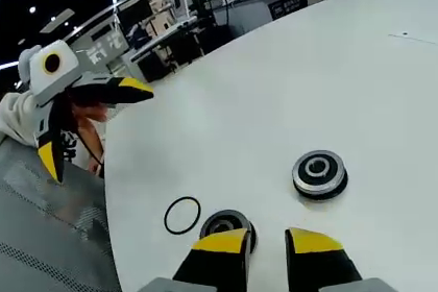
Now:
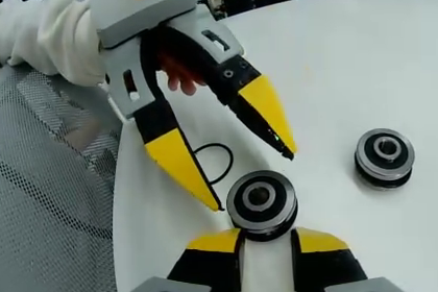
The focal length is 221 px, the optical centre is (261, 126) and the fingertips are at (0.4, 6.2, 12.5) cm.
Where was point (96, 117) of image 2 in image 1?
[76, 191]
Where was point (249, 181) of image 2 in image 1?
[212, 222]
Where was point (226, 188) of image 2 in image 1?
[198, 231]
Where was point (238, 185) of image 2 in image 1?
[205, 226]
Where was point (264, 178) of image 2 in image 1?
[223, 217]
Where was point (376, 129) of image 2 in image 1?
[306, 154]
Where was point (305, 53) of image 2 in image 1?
[242, 98]
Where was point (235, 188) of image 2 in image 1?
[203, 229]
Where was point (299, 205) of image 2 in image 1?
[257, 231]
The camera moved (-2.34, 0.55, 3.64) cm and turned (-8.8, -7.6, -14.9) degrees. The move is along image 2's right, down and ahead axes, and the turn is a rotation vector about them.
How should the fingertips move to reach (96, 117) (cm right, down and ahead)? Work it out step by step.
Same point in image 1: (76, 191)
Lens distortion: too large to triangulate
Depth by eye ≈ 23.7 cm
Right of the camera ≈ -22.3 cm
Down from the camera ≈ -1.2 cm
Offset = (right, down, depth) - fingertips = (-22.3, -1.2, 23.7) - (0.4, 6.2, 12.5) = (-22.7, -7.4, 11.2) cm
Between the fingers? no
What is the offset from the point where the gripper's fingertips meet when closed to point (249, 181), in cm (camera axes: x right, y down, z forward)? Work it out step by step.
Same point in image 1: (212, 222)
Lens distortion: too large to triangulate
Depth by eye ≈ 13.2 cm
Right of the camera = (x - centre x) · depth / focal length = (249 - 261) · 13.2 / 221 = -0.7 cm
Down from the camera = (y - centre y) · depth / focal length = (181 - 126) · 13.2 / 221 = 3.3 cm
Offset = (right, down, depth) - fingertips = (-0.7, 3.3, 13.2) - (0.4, 6.2, 12.5) = (-1.1, -2.9, 0.7) cm
Between the fingers? no
